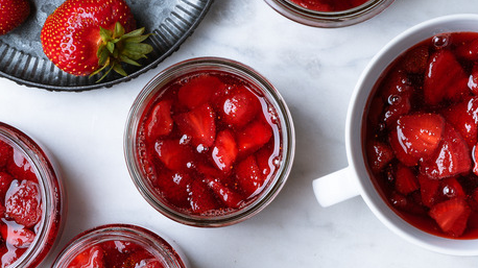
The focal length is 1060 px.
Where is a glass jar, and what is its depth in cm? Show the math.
Location: (214, 155)
Edge pixels: (126, 122), (291, 164)
Apparent size = √((291 − 126)² + (164 − 122)²) = 170 px
Actual size ≈ 8.3 cm
Depth = focal length × actual size ÷ apparent size = 1060 × 8.3 ÷ 170 = 51.8 cm
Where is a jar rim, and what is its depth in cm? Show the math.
Location: (251, 79)
Edge pixels: (132, 106), (288, 173)
Apparent size = √((288 − 132)² + (173 − 106)²) = 170 px
Actual size ≈ 8.3 cm
Depth = focal length × actual size ÷ apparent size = 1060 × 8.3 ÷ 170 = 51.8 cm
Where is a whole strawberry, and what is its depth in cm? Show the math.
Location: (93, 35)
Edge pixels: (42, 32), (147, 37)
Apparent size = √((147 − 42)² + (37 − 32)²) = 105 px
Actual size ≈ 5.1 cm
Depth = focal length × actual size ÷ apparent size = 1060 × 5.1 ÷ 105 = 51.5 cm
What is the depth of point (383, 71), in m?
0.506
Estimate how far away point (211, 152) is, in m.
0.522
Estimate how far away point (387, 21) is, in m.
0.546
